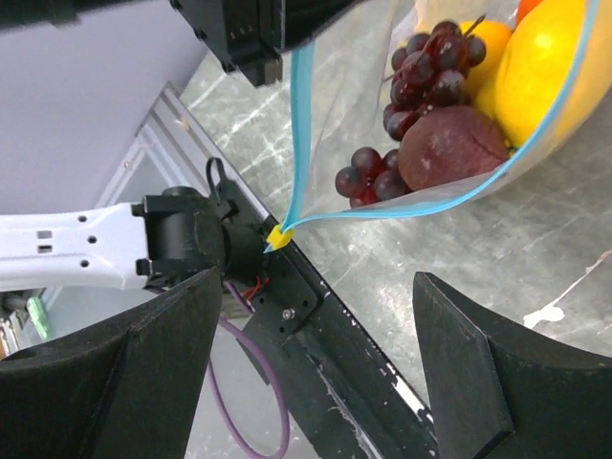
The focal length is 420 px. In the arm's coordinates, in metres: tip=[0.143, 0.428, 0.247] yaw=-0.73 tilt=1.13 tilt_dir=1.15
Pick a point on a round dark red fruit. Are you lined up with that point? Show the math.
Round dark red fruit: pixel (350, 179)
Going straight down, the gripper lands at: (480, 289)
Offset right in the picture ≈ -0.050 m
Offset up in the picture ≈ 0.072 m
Picture right, in the arm's axes = (cos(yaw), sin(yaw)) = (cos(-0.73), sin(-0.73)) = (0.745, -0.667)
Picture up, in the arm's axes = (-sin(yaw), cos(yaw)) = (0.667, 0.745)
Move = offset right × picture right + offset up × picture up = -0.050 × (0.745, -0.667) + 0.072 × (0.667, 0.745) = (0.011, 0.087) m
Target = tip + move = (0.143, 0.428) + (0.011, 0.087) = (0.154, 0.515) m
Length of the move = √(0.011² + 0.087²) = 0.088 m
Lined up (within 0.02 m)? 0.088 ≥ 0.02, so no
